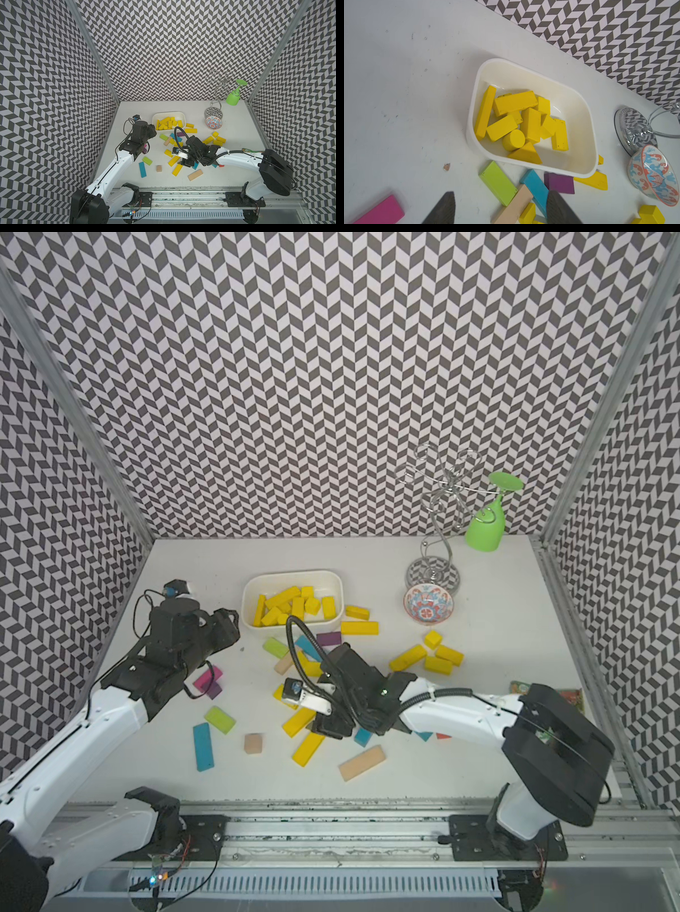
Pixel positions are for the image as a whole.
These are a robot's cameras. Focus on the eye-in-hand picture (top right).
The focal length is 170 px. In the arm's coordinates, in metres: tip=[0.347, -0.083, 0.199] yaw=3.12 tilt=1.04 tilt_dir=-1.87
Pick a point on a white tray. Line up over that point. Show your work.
White tray: at (576, 143)
Spot straight below the gripper: (438, 196)
Gap right in the image: about 0.265 m
Gap up in the image: about 0.091 m
Image right, in the arm's axes = (cos(yaw), sin(yaw)) = (cos(3.12), sin(3.12)) = (-1.000, 0.022)
Image up, in the arm's axes = (-sin(yaw), cos(yaw)) = (-0.022, -1.000)
Move = gap right * image right + gap up * image up = 0.265 * (-1.000, 0.022) + 0.091 * (-0.022, -1.000) = (-0.267, -0.085) m
Goal = tip + move = (0.347, -0.083) + (-0.267, -0.085) = (0.080, -0.168) m
Length of the move = sqrt((-0.267)^2 + (-0.085)^2) = 0.280 m
Lined up before moving (within 0.02 m)? 0.280 >= 0.02, so no
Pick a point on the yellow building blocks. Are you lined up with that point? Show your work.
Yellow building blocks: at (514, 104)
Spot straight below the gripper: (438, 196)
Gap right in the image: about 0.115 m
Gap up in the image: about 0.143 m
Image right, in the arm's axes = (cos(yaw), sin(yaw)) = (cos(3.12), sin(3.12)) = (-1.000, 0.022)
Image up, in the arm's axes = (-sin(yaw), cos(yaw)) = (-0.022, -1.000)
Move = gap right * image right + gap up * image up = 0.115 * (-1.000, 0.022) + 0.143 * (-0.022, -1.000) = (-0.118, -0.140) m
Goal = tip + move = (0.347, -0.083) + (-0.118, -0.140) = (0.229, -0.223) m
Length of the move = sqrt((-0.118)^2 + (-0.140)^2) = 0.183 m
Lined up (within 0.02 m)? 0.183 >= 0.02, so no
